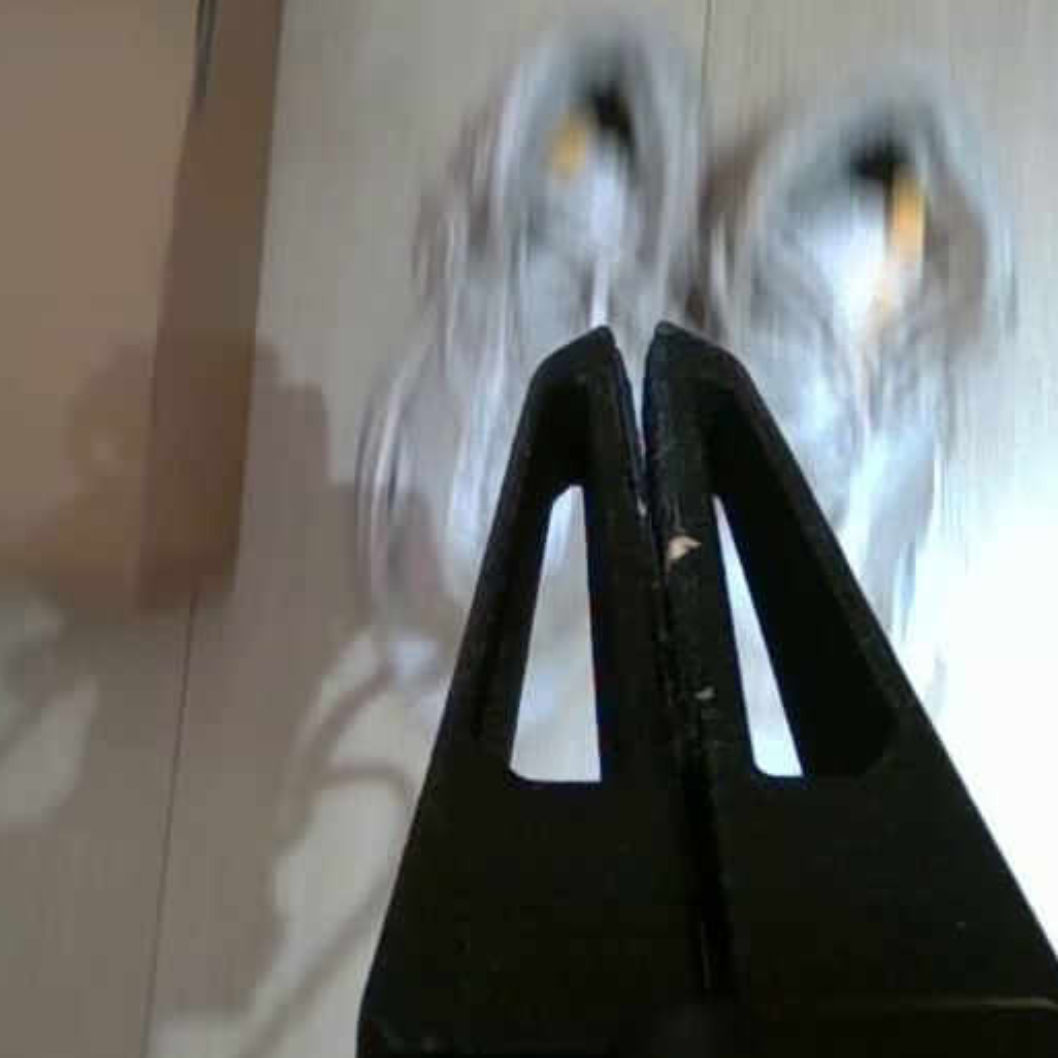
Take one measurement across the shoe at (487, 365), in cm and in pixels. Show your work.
Real size ≈ 24.5 cm
Edge pixels: (367, 579), (672, 38)
Size in pixels = √((672 - 367)² + (579 - 38)²) = 621 px
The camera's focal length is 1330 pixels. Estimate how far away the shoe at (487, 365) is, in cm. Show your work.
Depth = focal length × real size / size in pixels = 1330 × 24.5 / 621 = 52.5 cm
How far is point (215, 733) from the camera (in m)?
0.578
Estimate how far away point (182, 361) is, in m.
0.518
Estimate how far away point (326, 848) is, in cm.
56.9
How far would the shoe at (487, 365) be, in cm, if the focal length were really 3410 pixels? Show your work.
Depth = focal length × real size / size in pixels = 3410 × 24.5 / 621 = 134.5 cm
